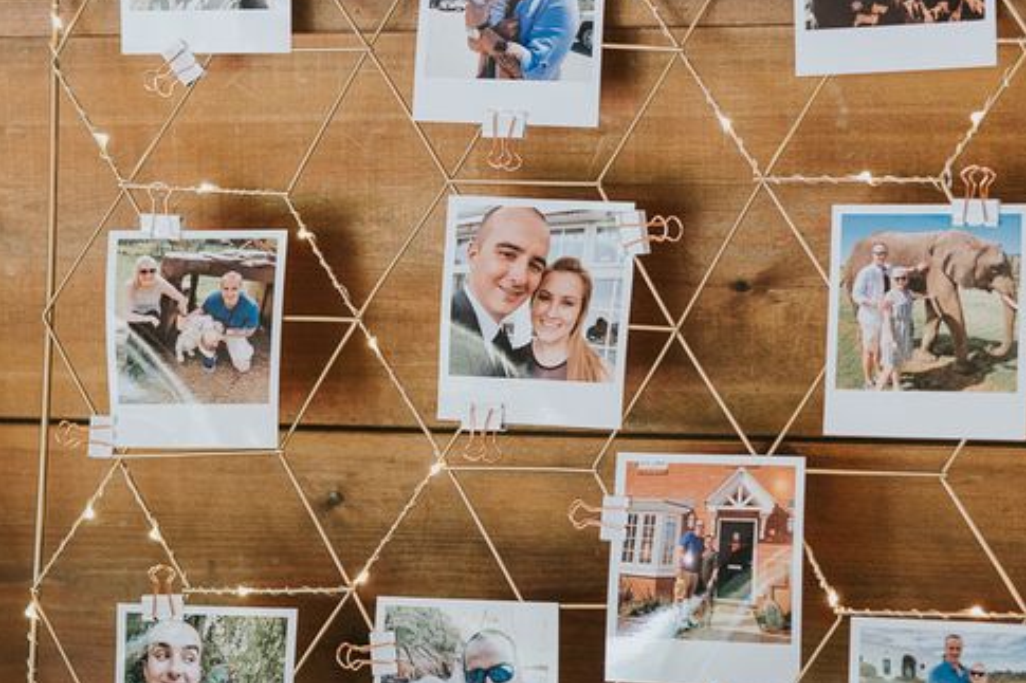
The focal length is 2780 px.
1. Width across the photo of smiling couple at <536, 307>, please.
0.09 m, roughly.
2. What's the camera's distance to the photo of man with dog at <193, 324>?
Roughly 1.34 m from the viewpoint.
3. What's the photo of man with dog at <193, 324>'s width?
I'd estimate 0.08 m.
